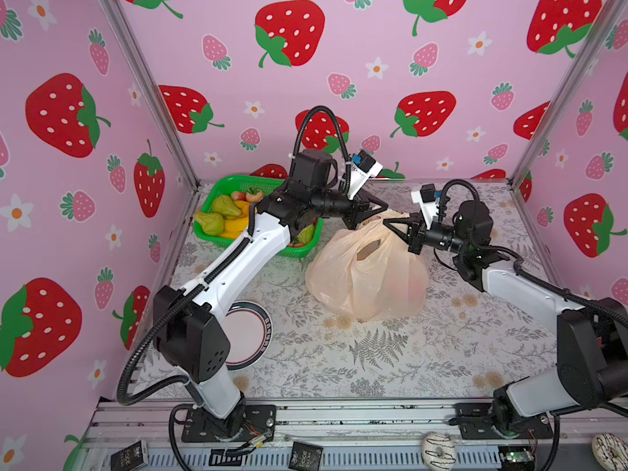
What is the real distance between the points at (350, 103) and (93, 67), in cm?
65.0
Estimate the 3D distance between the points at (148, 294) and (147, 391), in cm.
61.9
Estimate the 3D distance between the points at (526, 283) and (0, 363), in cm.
87.8
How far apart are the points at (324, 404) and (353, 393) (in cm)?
7.3
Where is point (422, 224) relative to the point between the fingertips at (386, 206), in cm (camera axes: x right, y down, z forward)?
7.9, 3.7, -0.2
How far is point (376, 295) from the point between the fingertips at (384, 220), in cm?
18.5
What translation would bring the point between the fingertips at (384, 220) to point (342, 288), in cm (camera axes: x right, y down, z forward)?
-10.0, 16.6, 2.4
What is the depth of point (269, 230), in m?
0.54
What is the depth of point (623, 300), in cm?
80.5
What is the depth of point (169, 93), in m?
1.01
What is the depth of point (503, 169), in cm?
125.2
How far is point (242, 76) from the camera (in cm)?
98.0
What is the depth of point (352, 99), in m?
1.03
